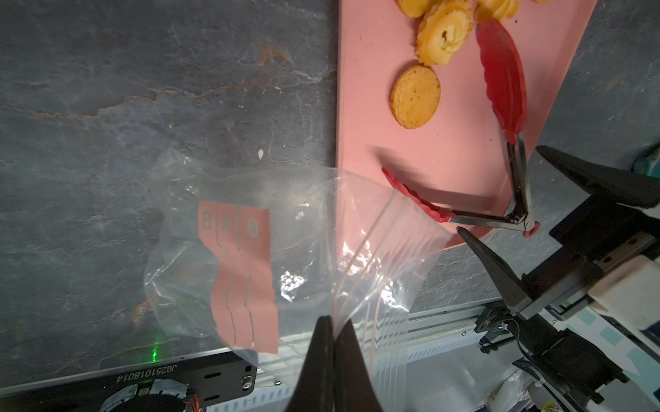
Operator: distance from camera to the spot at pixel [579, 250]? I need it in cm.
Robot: 21.1 cm
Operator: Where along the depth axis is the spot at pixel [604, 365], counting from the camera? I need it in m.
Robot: 0.351 m
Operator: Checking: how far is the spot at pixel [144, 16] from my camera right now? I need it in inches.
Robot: 4.4 in
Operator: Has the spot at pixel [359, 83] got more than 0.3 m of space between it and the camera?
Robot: no
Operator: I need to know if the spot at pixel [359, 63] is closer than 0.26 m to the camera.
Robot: yes
